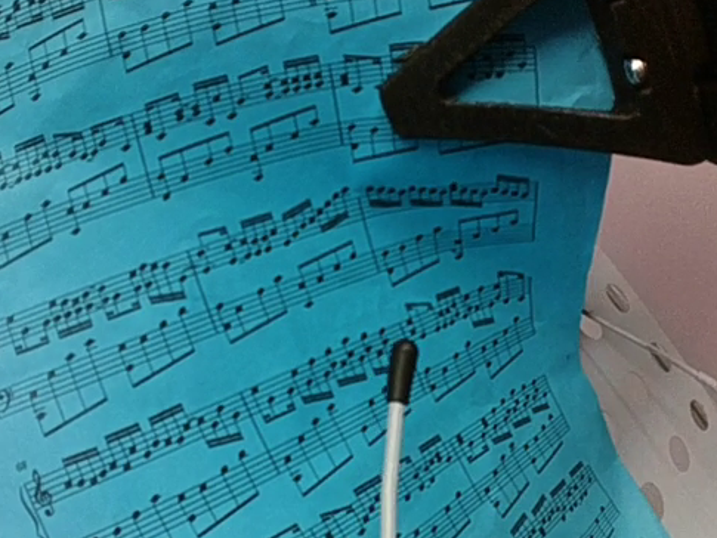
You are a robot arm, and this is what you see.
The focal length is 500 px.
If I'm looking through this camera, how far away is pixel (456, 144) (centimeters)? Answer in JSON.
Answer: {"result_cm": 13.5}
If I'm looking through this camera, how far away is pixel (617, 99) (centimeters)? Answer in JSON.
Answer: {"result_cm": 10.5}
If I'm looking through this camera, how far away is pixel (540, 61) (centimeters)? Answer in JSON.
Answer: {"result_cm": 11.4}
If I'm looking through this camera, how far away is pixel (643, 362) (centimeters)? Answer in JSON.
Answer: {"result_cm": 22.5}
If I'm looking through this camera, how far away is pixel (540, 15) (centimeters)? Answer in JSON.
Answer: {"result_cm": 10.6}
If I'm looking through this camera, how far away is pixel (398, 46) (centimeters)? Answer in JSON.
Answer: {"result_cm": 12.0}
